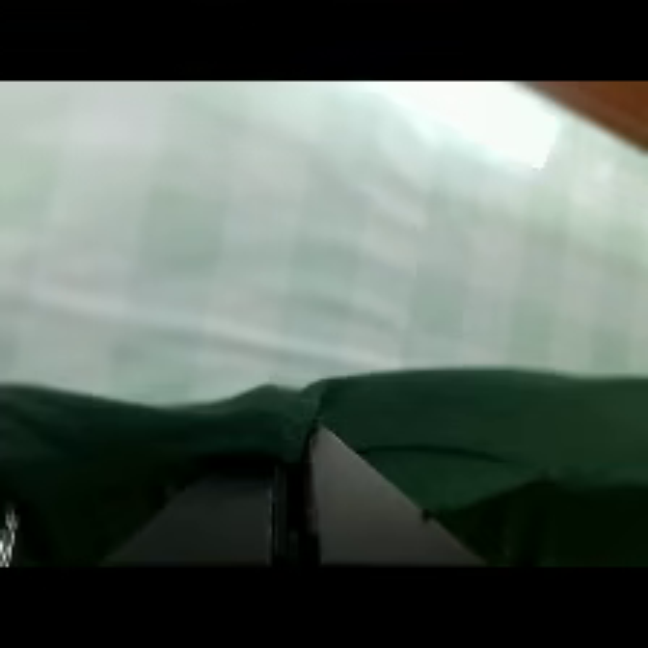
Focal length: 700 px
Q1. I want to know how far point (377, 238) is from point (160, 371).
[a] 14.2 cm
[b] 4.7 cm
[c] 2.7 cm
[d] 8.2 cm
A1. [a]

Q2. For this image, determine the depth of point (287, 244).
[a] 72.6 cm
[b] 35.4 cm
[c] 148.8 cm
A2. [b]

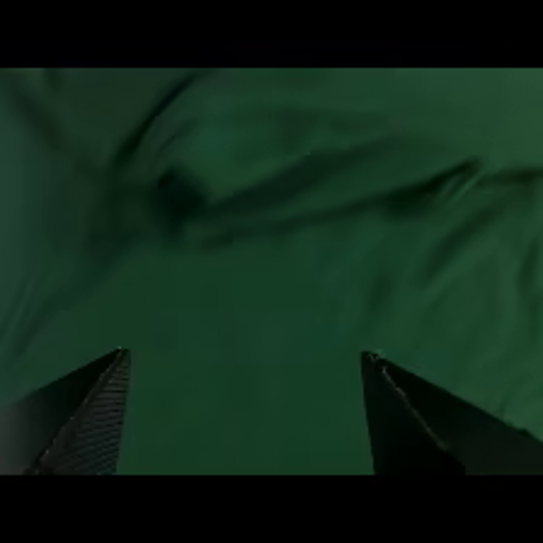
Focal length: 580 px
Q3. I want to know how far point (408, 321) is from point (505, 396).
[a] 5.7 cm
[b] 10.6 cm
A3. [b]

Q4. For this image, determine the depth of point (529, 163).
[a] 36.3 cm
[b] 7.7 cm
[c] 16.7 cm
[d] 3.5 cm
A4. [a]

